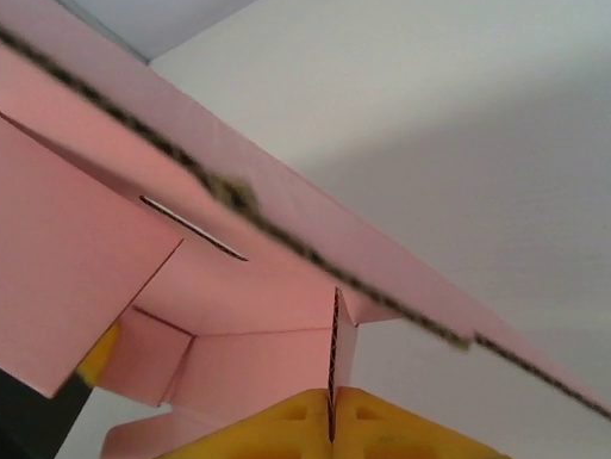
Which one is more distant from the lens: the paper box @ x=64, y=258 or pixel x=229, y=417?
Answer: Pixel x=229, y=417
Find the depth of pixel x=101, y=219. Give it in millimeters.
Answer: 99 millimeters
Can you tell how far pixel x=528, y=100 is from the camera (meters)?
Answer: 0.270 meters
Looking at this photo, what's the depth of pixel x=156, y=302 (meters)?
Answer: 0.205 meters
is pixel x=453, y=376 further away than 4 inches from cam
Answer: Yep
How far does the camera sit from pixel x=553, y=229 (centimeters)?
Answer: 22.7 centimeters
